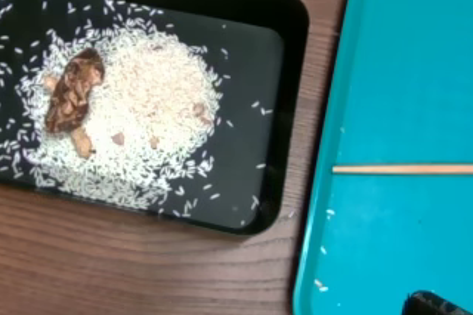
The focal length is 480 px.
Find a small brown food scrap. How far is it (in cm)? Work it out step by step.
Position in the image: (84, 73)
Edge pixels: (57, 132), (93, 49)
Span in pixels = sqrt((93 - 57)**2 + (132 - 49)**2) = 90 px
Actual span ~ 7.1 cm
Depth = focal length * actual span / span in pixels = 480 * 7.1 / 90 = 37.9 cm
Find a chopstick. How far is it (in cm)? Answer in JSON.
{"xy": [343, 169], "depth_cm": 35.5}
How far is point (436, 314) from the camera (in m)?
0.084
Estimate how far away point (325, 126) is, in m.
0.354
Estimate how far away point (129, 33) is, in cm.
39.1
